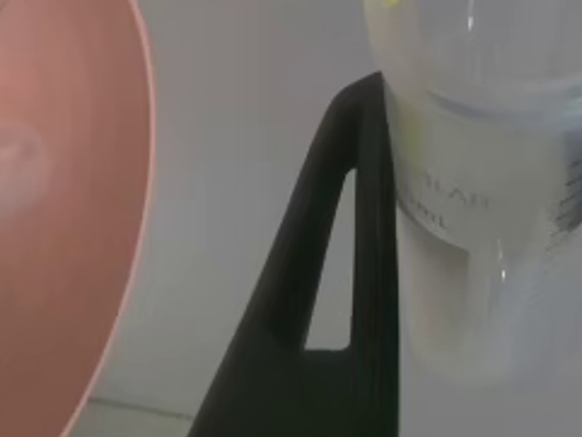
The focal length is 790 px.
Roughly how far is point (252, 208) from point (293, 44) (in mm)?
77

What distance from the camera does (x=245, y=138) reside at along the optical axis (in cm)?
33.0

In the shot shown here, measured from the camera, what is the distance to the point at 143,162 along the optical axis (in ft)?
0.883

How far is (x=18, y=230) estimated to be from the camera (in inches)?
10.67

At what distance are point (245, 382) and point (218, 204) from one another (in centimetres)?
27.3

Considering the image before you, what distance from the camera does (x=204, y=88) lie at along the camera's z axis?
0.322m

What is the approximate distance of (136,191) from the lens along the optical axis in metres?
0.272

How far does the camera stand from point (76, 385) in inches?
10.19

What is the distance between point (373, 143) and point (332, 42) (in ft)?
0.661

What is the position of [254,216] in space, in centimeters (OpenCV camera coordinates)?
(-1.4, -0.2, 34.8)

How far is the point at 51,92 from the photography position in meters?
0.257

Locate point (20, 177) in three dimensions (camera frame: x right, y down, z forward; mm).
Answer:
(-85, -14, 268)

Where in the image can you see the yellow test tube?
(505,61)

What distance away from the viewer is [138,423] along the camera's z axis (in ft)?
1.400
